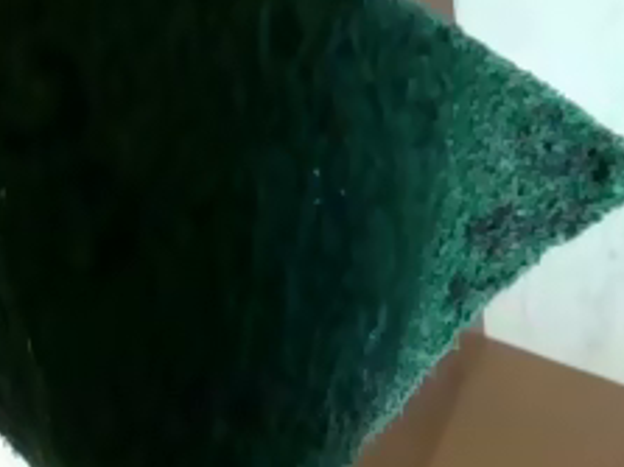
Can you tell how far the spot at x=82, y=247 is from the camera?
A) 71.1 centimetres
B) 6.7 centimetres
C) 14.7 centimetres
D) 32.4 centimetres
B) 6.7 centimetres

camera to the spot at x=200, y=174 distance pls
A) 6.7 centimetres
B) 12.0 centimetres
A) 6.7 centimetres

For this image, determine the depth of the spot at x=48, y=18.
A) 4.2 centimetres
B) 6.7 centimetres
B) 6.7 centimetres

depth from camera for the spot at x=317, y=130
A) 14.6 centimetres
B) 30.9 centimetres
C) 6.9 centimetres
C) 6.9 centimetres

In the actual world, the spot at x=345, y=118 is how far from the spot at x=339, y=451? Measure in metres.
0.026 metres

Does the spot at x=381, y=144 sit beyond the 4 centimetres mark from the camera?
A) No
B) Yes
B) Yes

